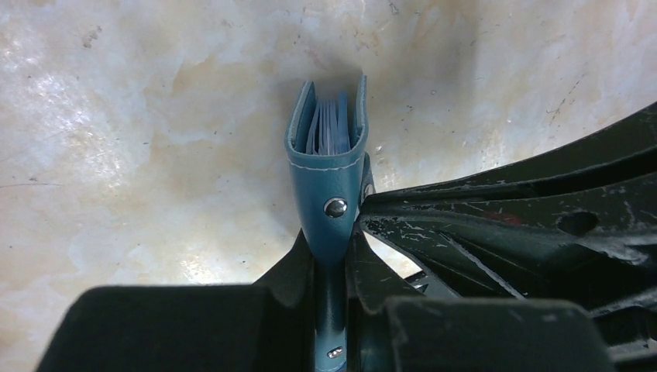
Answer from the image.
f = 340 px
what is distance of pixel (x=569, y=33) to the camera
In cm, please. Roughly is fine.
Estimated at 18 cm.
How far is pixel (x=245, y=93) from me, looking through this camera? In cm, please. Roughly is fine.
14 cm, roughly.
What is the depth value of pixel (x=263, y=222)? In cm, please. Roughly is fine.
It's about 18 cm away.
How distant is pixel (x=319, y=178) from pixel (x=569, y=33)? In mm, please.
Roughly 172 mm in a straight line.
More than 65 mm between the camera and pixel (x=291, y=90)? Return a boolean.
true
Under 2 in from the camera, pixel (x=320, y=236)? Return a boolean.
false
